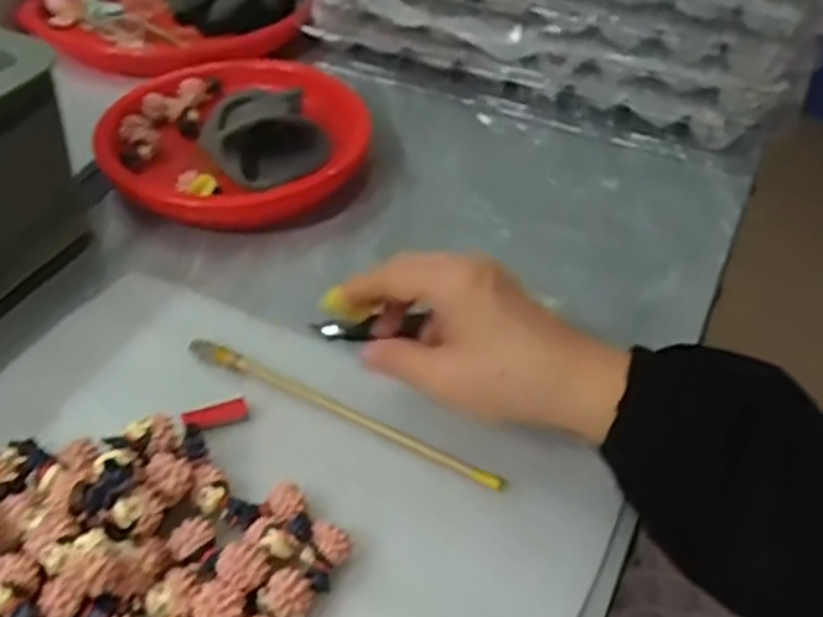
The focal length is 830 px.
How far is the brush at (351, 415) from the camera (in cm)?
42.5
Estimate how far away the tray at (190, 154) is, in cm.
58.1
